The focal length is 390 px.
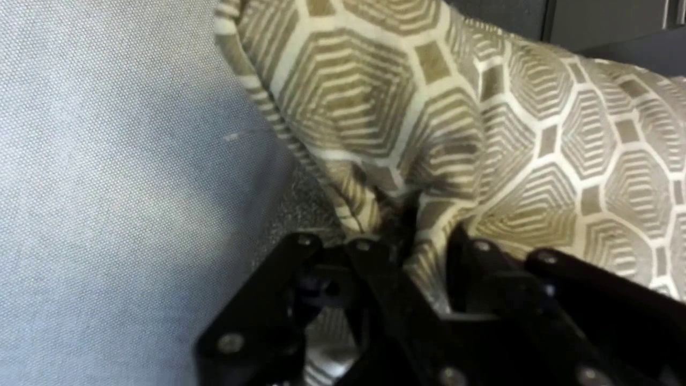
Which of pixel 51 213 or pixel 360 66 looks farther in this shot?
pixel 51 213

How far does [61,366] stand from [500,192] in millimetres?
223

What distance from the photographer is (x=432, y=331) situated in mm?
81

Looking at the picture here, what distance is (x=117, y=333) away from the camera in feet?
0.675

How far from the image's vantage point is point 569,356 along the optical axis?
0.074 m

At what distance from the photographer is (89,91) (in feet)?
0.649

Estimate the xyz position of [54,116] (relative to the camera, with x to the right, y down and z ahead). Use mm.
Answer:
(-141, -38, 190)

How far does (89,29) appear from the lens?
0.198 meters

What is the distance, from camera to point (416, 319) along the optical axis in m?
0.087

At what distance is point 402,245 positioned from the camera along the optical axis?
136 millimetres

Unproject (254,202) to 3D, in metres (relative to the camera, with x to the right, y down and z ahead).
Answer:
(-0.057, 0.005, 0.245)

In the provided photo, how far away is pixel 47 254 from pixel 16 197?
3.0cm

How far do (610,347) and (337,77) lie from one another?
111 mm

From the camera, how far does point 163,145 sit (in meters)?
0.216

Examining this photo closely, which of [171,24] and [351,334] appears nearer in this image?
[351,334]

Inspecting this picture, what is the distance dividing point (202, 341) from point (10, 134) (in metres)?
0.168

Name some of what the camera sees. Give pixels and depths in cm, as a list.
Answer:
- patterned pillow (354, 91): 13.5 cm

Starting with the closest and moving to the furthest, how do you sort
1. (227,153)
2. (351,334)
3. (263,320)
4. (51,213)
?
1. (263,320)
2. (351,334)
3. (51,213)
4. (227,153)
